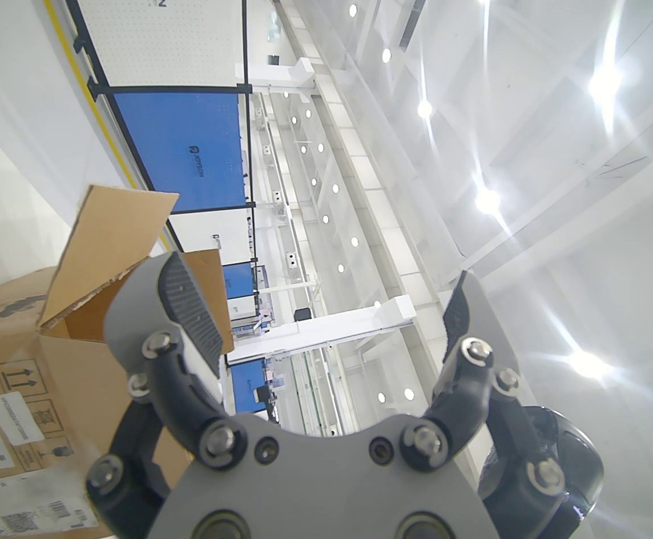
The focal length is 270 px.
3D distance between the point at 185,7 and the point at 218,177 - 144.4 centimetres.
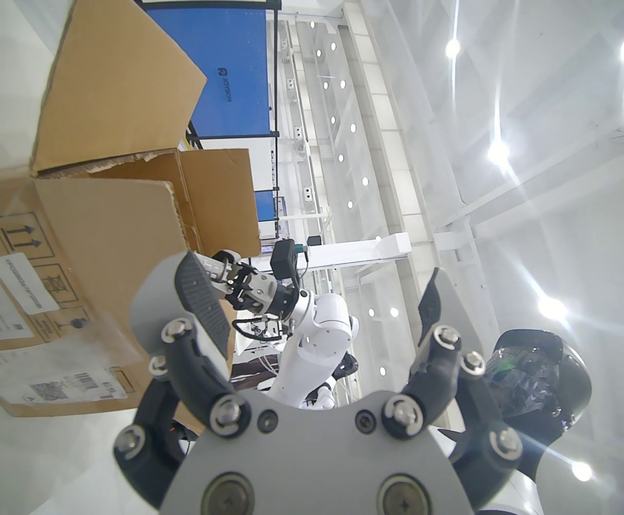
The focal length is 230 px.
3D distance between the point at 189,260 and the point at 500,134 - 522.8 centimetres.
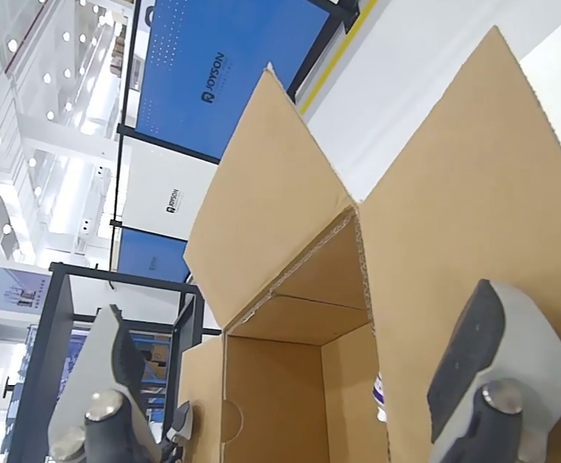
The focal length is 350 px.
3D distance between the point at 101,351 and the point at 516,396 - 9.9 centimetres.
